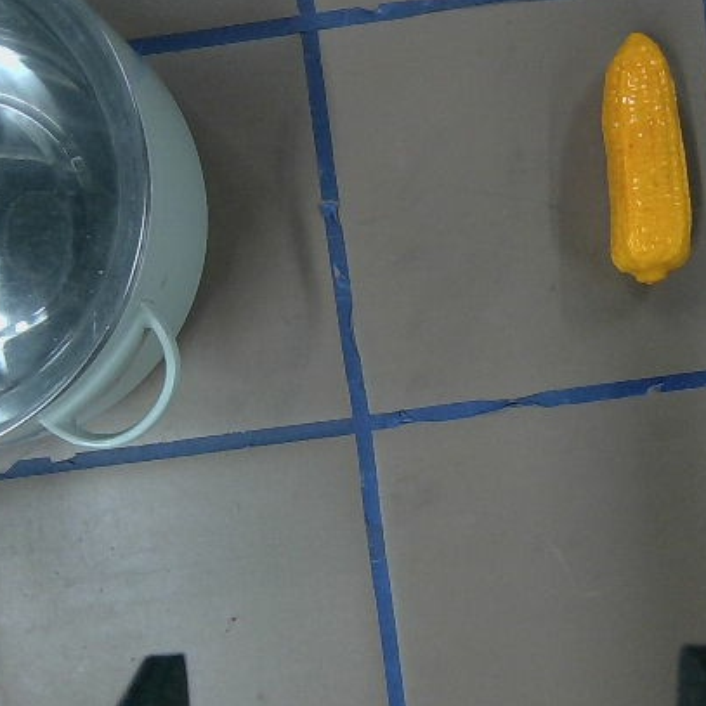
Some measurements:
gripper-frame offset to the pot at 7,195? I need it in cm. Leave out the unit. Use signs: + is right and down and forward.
(-18.0, -11.8, 22.9)
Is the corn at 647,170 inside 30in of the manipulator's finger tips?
yes
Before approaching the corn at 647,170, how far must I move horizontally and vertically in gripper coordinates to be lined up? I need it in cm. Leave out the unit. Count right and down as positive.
(14.0, -13.9)
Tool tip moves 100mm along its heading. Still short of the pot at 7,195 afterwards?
yes
